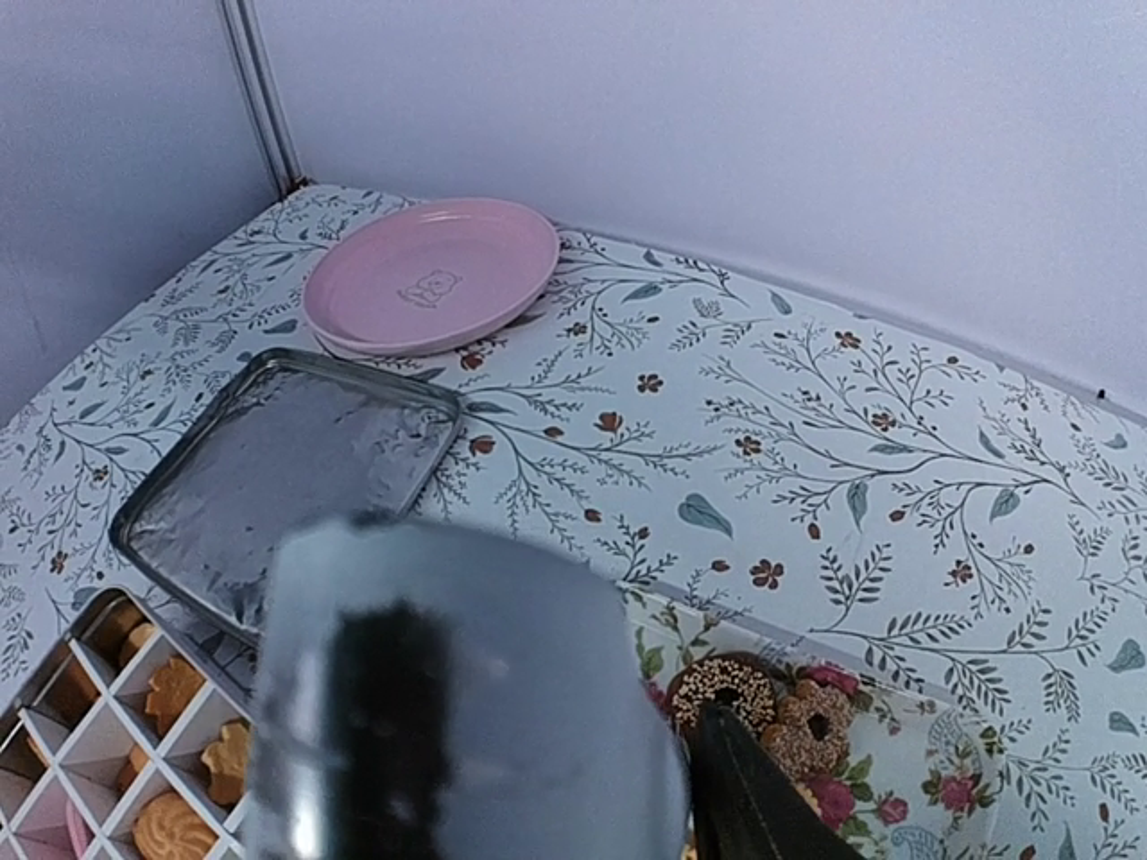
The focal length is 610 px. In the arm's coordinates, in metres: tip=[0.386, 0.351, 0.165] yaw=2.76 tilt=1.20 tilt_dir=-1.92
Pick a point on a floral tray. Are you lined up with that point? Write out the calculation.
Floral tray: pixel (914, 792)
Where the gripper would land if lowered vertically: (613, 826)
Gap right in the picture ≈ 0.128 m
Gap up in the picture ≈ -0.004 m
Picture right, in the arm's axes = (cos(yaw), sin(yaw)) = (cos(2.76), sin(2.76)) = (-0.928, 0.372)
Picture up, in the arm's axes = (-sin(yaw), cos(yaw)) = (-0.372, -0.928)
Move = gap right × picture right + gap up × picture up = 0.128 × (-0.928, 0.372) + (-0.004) × (-0.372, -0.928) = (-0.117, 0.051) m
Target = tip + move = (0.386, 0.351) + (-0.117, 0.051) = (0.269, 0.402) m
Distance to move = √((-0.117)² + 0.051²) = 0.128 m
Lined up (within 0.02 m)? 0.128 ≥ 0.02, so no
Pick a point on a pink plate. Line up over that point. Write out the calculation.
Pink plate: pixel (439, 273)
Where the gripper would land if lowered vertically: (613, 826)
Gap right in the picture ≈ -0.116 m
Gap up in the picture ≈ 0.380 m
Picture right, in the arm's axes = (cos(yaw), sin(yaw)) = (cos(2.76), sin(2.76)) = (-0.928, 0.372)
Picture up, in the arm's axes = (-sin(yaw), cos(yaw)) = (-0.372, -0.928)
Move = gap right × picture right + gap up × picture up = -0.116 × (-0.928, 0.372) + 0.380 × (-0.372, -0.928) = (-0.034, -0.396) m
Target = tip + move = (0.386, 0.351) + (-0.034, -0.396) = (0.352, -0.045) m
Distance to move = √((-0.034)² + (-0.396)²) = 0.397 m
Lined up before moving (within 0.02 m)? 0.397 ≥ 0.02, so no
